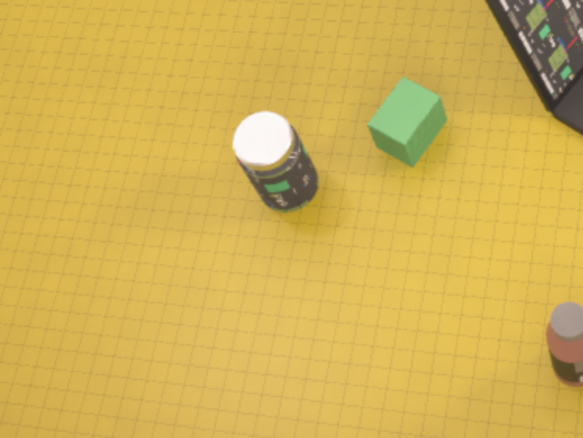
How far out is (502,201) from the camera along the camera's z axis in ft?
4.078

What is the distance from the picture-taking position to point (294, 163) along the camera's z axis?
3.998 feet

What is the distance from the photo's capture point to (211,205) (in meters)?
1.318

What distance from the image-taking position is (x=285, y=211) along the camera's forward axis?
1287mm

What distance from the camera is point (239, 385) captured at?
123.4 centimetres

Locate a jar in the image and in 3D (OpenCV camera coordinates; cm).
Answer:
(275, 161), at (-1.4, -5.2, 119.9)

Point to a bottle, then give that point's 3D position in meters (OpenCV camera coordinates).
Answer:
(572, 344), at (0.230, 0.103, 1.067)

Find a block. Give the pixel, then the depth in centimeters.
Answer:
[407, 121], 124.4 centimeters
